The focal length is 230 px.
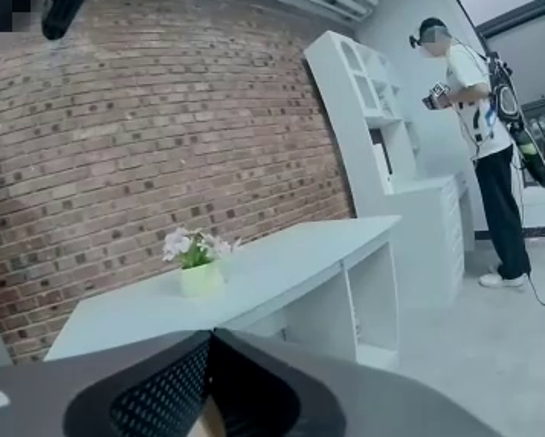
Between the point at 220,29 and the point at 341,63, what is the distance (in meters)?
0.811

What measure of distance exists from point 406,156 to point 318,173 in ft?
3.080

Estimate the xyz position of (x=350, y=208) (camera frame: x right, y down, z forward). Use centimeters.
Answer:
(58.2, -7.2, 175.2)

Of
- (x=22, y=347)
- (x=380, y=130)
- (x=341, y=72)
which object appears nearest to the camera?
(x=22, y=347)

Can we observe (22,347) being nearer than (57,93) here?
Yes

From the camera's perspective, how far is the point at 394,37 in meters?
1.996

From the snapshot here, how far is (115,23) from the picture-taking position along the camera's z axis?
0.812 m

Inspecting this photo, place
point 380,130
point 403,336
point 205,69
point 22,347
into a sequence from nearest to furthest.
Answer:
point 22,347 < point 205,69 < point 403,336 < point 380,130

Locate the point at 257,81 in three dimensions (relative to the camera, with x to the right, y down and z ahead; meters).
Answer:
(-0.062, -0.854, 1.331)

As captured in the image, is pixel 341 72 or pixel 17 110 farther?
pixel 341 72

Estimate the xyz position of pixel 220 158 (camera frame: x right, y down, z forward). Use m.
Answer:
(-0.257, -0.312, 1.137)

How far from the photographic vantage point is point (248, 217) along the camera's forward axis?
121.0 cm

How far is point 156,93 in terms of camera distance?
0.945 meters

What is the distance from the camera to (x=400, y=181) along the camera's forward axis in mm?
1807

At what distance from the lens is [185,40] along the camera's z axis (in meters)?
1.056

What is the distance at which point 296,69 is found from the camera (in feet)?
5.141

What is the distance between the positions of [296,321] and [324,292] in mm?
282

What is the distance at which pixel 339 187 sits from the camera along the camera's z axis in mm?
1694

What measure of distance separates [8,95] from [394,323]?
2.035m

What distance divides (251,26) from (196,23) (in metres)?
0.433

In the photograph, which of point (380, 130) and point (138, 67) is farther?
point (380, 130)

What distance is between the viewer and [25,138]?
572 millimetres

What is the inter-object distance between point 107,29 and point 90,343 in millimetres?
1421
